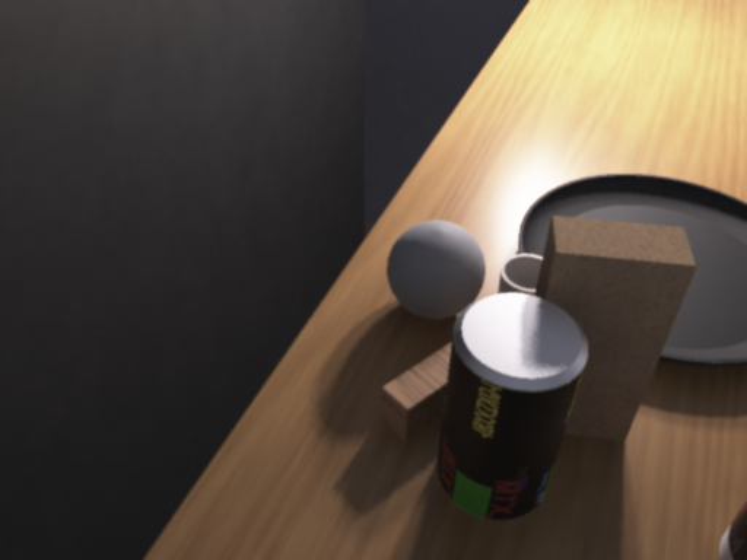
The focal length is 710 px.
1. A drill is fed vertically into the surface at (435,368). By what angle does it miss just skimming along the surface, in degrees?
90°
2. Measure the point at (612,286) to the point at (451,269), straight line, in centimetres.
13.4 centimeters
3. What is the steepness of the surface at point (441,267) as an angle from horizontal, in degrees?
47°
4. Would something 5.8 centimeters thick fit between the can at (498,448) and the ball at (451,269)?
Yes
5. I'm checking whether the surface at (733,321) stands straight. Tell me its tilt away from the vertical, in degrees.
90°
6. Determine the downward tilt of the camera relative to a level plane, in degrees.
41°
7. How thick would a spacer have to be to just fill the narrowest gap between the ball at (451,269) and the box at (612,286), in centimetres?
5.9 centimeters
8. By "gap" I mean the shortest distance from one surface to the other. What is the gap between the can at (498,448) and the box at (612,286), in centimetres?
0.6 centimeters
